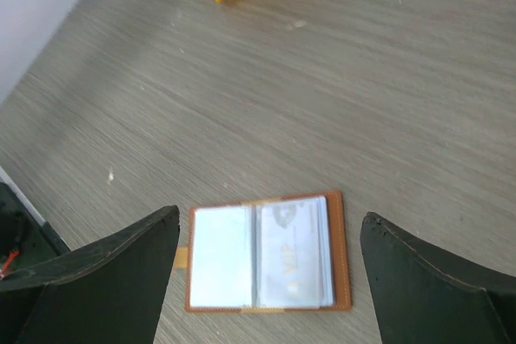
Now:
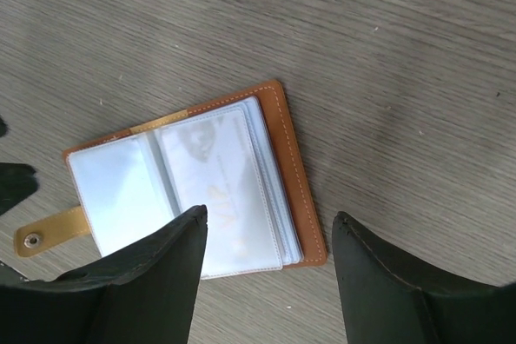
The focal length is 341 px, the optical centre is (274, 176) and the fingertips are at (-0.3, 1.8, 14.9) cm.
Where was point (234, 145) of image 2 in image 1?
[306, 221]
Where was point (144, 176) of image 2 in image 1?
[241, 233]
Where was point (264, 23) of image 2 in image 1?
[337, 162]
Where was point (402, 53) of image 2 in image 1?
[409, 189]
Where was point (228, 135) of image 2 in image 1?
[304, 215]
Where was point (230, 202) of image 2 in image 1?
[294, 256]
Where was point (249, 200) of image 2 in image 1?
[308, 257]
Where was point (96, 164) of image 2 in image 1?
[212, 219]
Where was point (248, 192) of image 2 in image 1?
[308, 252]
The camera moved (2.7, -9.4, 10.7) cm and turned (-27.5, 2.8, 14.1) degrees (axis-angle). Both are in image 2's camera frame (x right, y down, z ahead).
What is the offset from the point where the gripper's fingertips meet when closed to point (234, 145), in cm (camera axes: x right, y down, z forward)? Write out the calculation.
Same point in image 1: (306, 221)
Lens distortion: small
Corrected for the turn = (306, 221) rotated by (27.5, -2.8, -14.1) degrees = (280, 46)
Disparity in y = 46 - 145 = -99 px
Pixels from centre = 46 - 176 = -130 px
Depth = (focal length × move down - pixels from centre × move ahead) / disparity = (341 × (-9.4) - (-130) × 10.7) / (-99) = (-3205.4 - (-1391)) / (-99) = -1814.4 / (-99) = 18.3 cm
Right of the camera = (x - centre x) × depth / focal length = (234 - 274) × 18.3 / 341 = -2.1 cm
Down from the camera = (y - centre y) × depth / focal length = (145 - 176) × 18.3 / 341 = -1.7 cm
Offset = (right, down, depth) - fingertips = (-2.1, -1.7, 18.3) - (-0.3, 1.8, 14.9) = (-1.8, -3.5, 3.4) cm
Between the fingers? no
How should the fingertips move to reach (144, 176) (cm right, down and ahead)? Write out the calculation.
Same point in image 1: (241, 233)
Lens distortion: small
Corrected for the turn = (241, 233) rotated by (27.5, -2.8, -14.1) degrees = (217, 76)
Disparity in y = 76 - 176 = -100 px
Pixels from centre = 76 - 176 = -100 px
Depth = (focal length × move down - pixels from centre × move ahead) / disparity = (341 × (-9.4) - (-100) × 10.7) / (-100) = (-3205.4 - (-1070)) / (-100) = -2135.4 / (-100) = 21.4 cm
Right of the camera = (x - centre x) × depth / focal length = (144 - 274) × 21.4 / 341 = -8.2 cm
Down from the camera = (y - centre y) × depth / focal length = (176 - 176) × 21.4 / 341 = 0.0 cm
Offset = (right, down, depth) - fingertips = (-8.2, 0.0, 21.4) - (-0.3, 1.8, 14.9) = (-7.9, -1.8, 6.5) cm
Between the fingers? no
